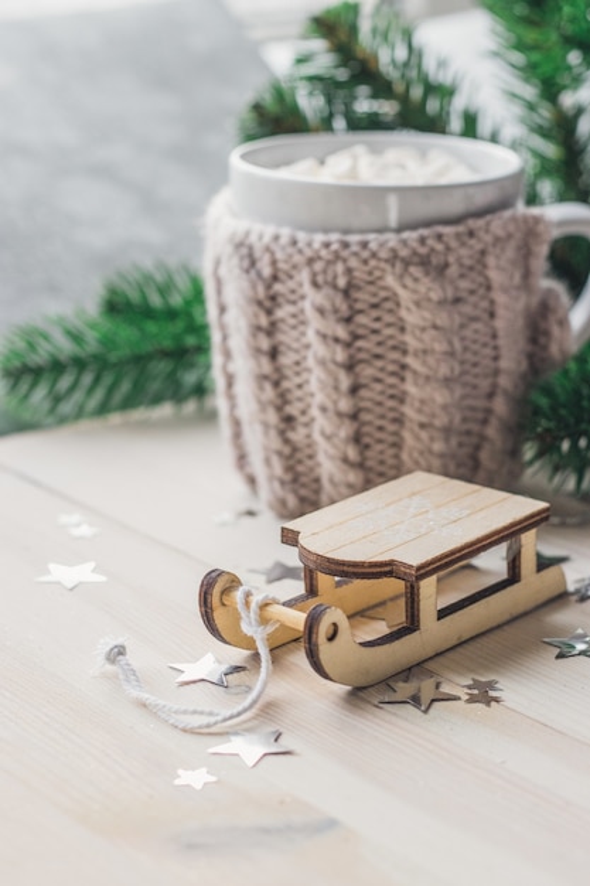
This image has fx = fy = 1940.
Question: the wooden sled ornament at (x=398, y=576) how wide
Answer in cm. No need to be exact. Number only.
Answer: 5

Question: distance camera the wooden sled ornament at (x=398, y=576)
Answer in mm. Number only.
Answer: 481

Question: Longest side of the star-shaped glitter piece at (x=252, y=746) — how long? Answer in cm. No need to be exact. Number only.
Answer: 2

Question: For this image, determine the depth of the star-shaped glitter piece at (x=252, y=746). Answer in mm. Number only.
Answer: 456

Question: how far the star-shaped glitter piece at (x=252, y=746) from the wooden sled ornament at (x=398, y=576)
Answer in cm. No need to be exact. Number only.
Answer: 6

